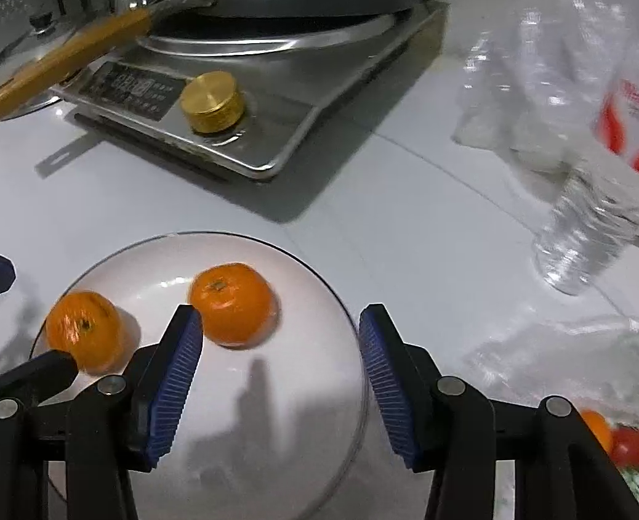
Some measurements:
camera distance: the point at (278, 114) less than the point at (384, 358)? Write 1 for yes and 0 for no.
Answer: 0
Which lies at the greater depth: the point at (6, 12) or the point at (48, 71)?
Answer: the point at (6, 12)
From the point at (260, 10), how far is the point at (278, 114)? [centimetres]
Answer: 14.4 cm
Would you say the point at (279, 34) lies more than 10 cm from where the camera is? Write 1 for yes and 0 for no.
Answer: 1
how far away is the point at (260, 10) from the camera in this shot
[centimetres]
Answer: 28.0 cm
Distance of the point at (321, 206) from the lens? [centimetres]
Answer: 27.7 cm
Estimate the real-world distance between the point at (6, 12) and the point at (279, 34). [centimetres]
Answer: 96.9 cm
